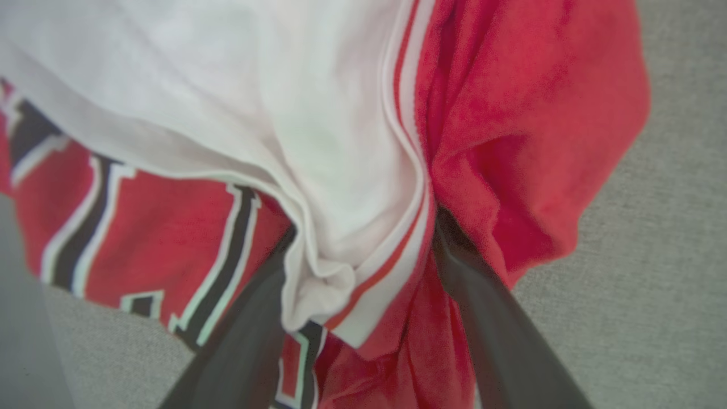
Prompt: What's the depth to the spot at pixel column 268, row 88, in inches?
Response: 3.3 in

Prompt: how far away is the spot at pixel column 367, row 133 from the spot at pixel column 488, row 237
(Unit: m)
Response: 0.049 m

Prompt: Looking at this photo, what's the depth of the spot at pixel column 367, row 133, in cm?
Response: 8.4 cm

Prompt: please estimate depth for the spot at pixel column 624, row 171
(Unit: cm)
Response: 8.0 cm

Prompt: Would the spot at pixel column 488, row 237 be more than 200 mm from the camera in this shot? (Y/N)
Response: N

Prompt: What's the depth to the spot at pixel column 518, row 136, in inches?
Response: 3.1 in

